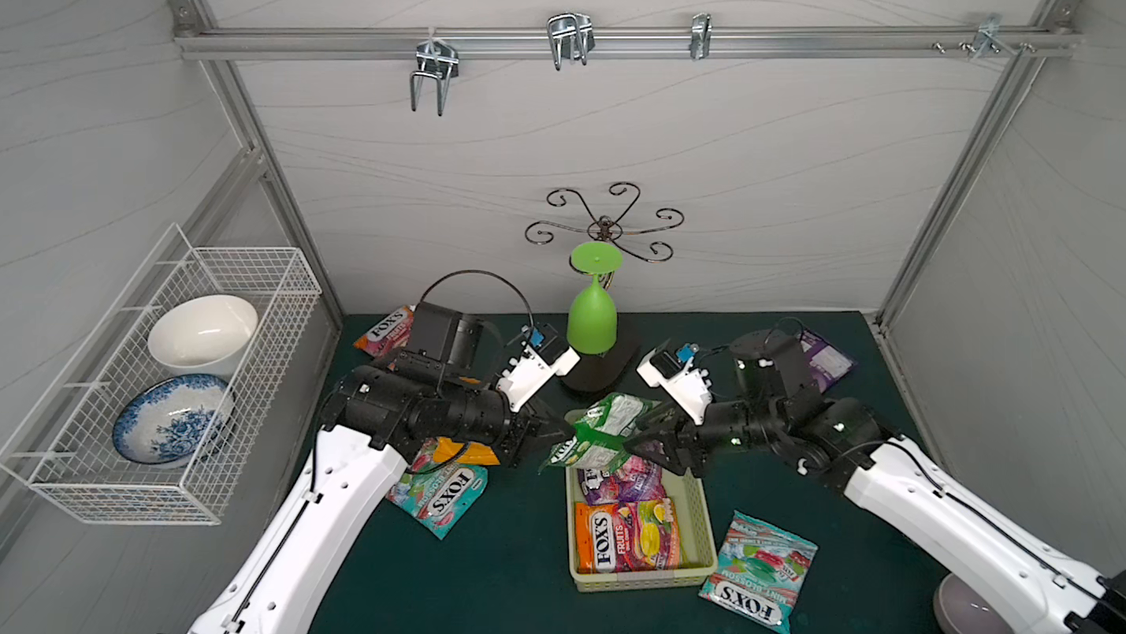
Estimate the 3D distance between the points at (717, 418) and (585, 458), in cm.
18.6
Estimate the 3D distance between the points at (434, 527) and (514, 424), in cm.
41.3
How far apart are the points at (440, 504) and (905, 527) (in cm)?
68.9
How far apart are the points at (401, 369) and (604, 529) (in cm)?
48.5
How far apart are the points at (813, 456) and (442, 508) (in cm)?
62.2
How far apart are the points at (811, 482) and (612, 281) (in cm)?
59.0
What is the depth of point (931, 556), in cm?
49.7
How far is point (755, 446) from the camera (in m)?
0.61
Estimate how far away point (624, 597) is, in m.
0.86
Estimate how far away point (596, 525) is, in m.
0.91
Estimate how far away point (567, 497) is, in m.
0.88
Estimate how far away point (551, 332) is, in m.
0.60
